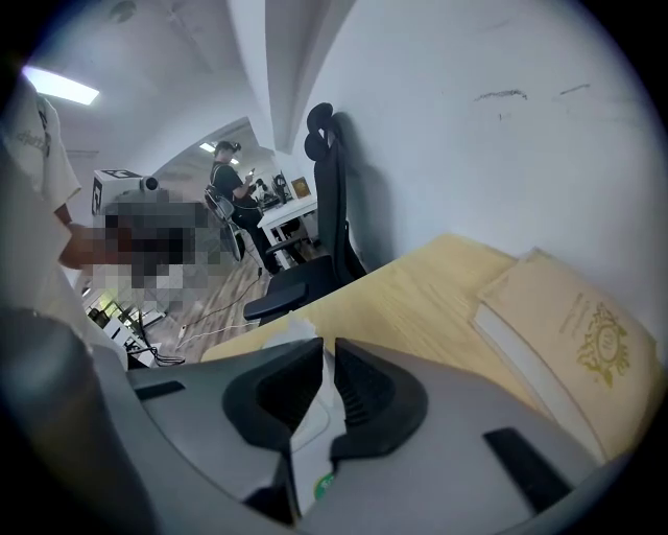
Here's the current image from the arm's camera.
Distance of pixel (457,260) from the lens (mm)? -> 239 millimeters.
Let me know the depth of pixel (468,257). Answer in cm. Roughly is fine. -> 23 centimeters.
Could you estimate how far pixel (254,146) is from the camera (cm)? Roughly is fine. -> 282 centimeters.
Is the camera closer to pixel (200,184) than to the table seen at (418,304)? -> No.
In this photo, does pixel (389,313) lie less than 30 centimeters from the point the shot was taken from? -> Yes.
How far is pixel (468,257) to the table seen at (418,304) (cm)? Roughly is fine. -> 14 centimeters.
